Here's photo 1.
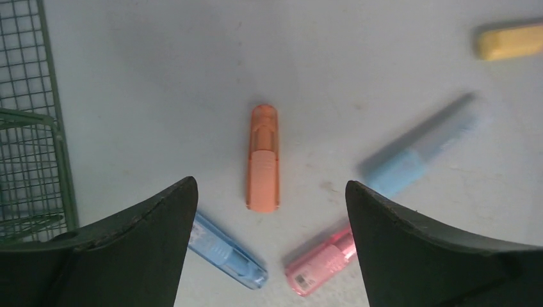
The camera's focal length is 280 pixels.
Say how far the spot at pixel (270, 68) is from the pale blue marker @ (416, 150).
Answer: 0.133 meters
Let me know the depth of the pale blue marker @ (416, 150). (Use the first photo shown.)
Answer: 0.214 meters
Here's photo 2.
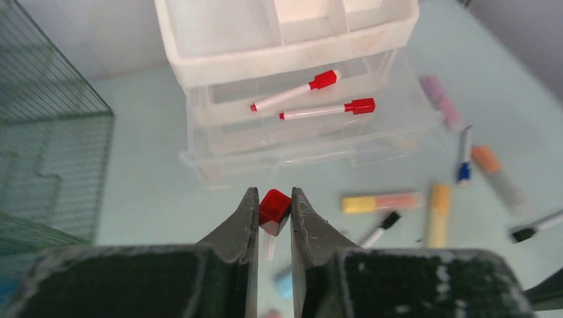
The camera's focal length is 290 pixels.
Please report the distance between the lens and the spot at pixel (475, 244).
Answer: 0.391 meters
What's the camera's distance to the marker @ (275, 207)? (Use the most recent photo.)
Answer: 0.125 meters
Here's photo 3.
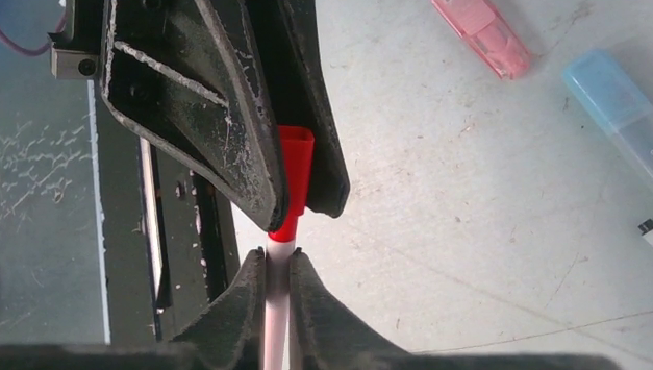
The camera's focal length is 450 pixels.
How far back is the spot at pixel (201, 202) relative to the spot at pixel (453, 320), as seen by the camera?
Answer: 0.103 meters
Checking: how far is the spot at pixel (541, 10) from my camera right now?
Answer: 0.292 meters
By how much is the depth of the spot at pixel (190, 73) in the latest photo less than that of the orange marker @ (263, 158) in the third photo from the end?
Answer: 0.083 meters
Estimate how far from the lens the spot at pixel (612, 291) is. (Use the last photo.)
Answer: 0.246 meters
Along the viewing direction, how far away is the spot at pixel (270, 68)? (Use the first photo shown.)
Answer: 0.227 meters
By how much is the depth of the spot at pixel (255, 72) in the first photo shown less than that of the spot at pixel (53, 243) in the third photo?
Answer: 0.224 meters
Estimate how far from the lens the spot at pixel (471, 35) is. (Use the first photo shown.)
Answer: 0.226 meters
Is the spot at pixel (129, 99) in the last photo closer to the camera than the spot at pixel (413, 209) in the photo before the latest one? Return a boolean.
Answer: true
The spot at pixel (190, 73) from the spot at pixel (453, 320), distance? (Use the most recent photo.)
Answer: 0.218 meters
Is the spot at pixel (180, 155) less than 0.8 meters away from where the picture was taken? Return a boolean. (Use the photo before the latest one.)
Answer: true
